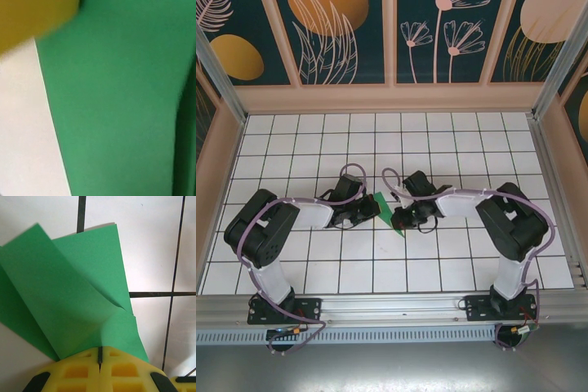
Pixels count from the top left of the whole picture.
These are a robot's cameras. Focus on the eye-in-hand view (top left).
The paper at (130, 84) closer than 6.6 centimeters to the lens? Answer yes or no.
no

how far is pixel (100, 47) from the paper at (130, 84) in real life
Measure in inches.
0.4

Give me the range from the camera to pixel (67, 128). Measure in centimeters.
9.6

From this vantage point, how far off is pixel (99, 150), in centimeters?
9.0

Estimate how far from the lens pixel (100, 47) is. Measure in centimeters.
8.8

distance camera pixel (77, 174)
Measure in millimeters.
95

